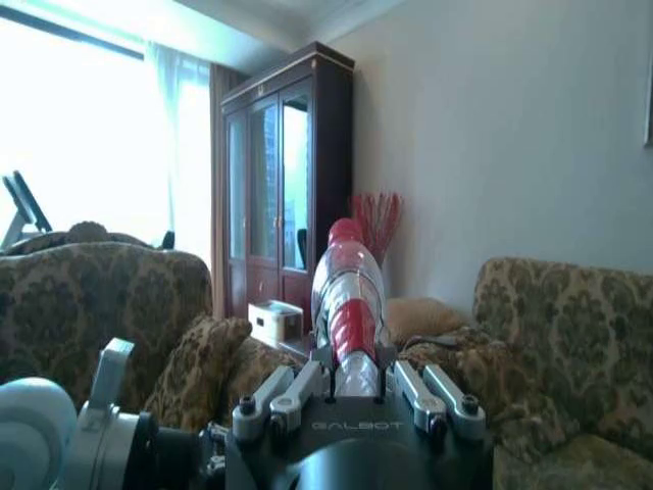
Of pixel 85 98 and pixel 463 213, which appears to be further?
pixel 85 98

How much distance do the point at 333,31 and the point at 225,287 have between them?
7.439 feet

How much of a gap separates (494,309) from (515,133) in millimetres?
794

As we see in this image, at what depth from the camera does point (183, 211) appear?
3.786 m

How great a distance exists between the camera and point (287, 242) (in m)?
2.833

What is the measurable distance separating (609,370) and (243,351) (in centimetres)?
148.0

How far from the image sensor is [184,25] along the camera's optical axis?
2.803 metres

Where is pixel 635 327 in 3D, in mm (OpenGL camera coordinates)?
(1205, -222, -1301)

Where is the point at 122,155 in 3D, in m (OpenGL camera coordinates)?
(-2.151, 0.750, -3.422)

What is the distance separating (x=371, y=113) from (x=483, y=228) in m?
1.132

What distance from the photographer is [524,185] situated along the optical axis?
1.855m

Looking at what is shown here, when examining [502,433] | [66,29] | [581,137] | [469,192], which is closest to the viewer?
[502,433]

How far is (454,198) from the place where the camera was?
2162 millimetres

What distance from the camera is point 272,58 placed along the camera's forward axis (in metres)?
3.343

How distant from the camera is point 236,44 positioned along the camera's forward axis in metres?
3.103

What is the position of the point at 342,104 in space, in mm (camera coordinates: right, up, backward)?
(100, 891, -2677)

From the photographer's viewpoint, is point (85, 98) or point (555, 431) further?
point (85, 98)

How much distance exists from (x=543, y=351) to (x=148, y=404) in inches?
68.51

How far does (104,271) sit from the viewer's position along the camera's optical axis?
4.512 ft

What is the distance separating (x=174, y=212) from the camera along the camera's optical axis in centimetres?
372.1

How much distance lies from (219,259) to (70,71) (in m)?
1.921

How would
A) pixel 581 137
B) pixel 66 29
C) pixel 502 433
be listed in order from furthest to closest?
pixel 66 29
pixel 581 137
pixel 502 433

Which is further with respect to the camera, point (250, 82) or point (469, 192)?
point (250, 82)
